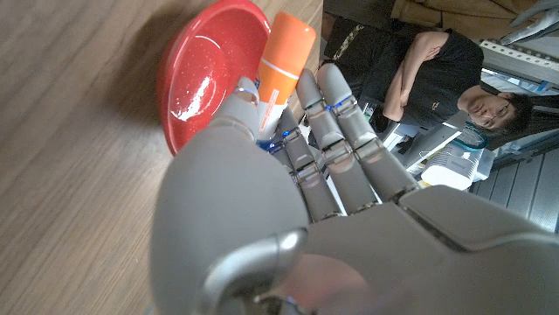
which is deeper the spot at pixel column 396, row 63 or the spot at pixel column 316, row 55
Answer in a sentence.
The spot at pixel column 396, row 63 is the farther one.
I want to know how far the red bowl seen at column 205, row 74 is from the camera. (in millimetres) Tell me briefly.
Somewhere near 223mm.
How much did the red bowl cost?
The photo can't show what the bowl cost, so I can't tell.
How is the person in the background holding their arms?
Crossed or folded
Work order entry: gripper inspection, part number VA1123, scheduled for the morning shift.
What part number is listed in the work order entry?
VA1123
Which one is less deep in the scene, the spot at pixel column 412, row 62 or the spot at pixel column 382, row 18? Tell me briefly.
The spot at pixel column 412, row 62, I think.
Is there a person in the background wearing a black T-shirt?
Yes, a person in a black T-shirt is in the background.
